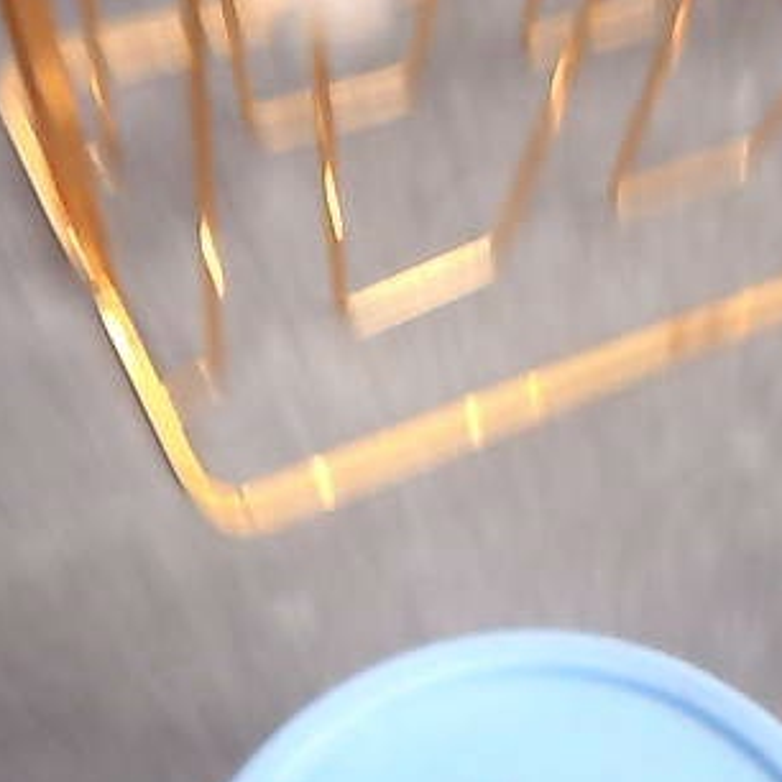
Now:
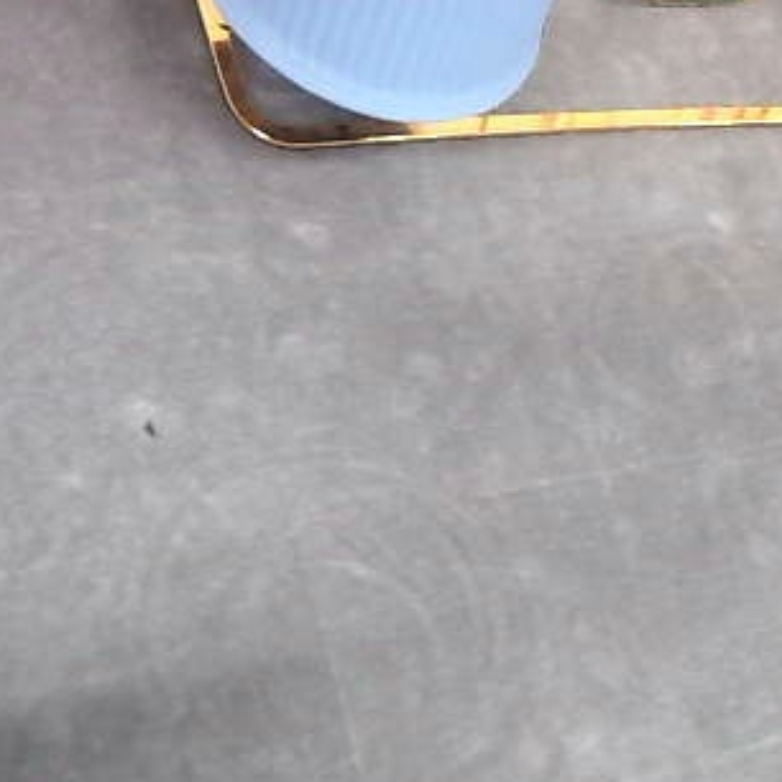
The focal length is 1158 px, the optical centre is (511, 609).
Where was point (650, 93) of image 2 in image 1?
[645, 309]
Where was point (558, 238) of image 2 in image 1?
[564, 524]
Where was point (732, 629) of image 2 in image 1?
out of view
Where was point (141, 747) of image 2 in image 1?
out of view
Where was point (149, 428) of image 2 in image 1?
out of view
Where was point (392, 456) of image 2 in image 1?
out of view
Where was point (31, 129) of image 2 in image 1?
out of view
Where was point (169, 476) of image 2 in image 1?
out of view
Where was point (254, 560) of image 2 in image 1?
out of view
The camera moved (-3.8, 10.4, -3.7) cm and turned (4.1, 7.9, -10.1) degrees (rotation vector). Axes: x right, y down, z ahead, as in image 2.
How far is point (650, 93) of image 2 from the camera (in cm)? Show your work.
Same point in image 1: (645, 309)
Lens distortion: small
Corrected for the turn = (645, 309) rotated by (-4.1, -7.9, 10.1) degrees = (527, 411)
Parallax in y = 411 - 93 = 318 px
Pixels from centre = 411 - 609 = -198 px
Depth = (focal length · move down - pixels from centre · move ahead) / parallax = (1158 · 10.4 - (-198) · (-3.7)) / 318 = (12043.2 - 732.6) / 318 = 11310.6 / 318 = 35.6 cm
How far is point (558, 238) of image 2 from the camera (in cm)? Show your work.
Same point in image 1: (564, 524)
Lens distortion: small
Corrected for the turn = (564, 524) rotated by (-4.1, -7.9, 10.1) degrees = (412, 603)
Parallax in y = 603 - 238 = 365 px
Pixels from centre = 603 - 609 = -6 px
Depth = (focal length · move down - pixels from centre · move ahead) / parallax = (1158 · 10.4 - (-6) · (-3.7)) / 365 = (12043.2 - 22.2) / 365 = 12021 / 365 = 32.9 cm
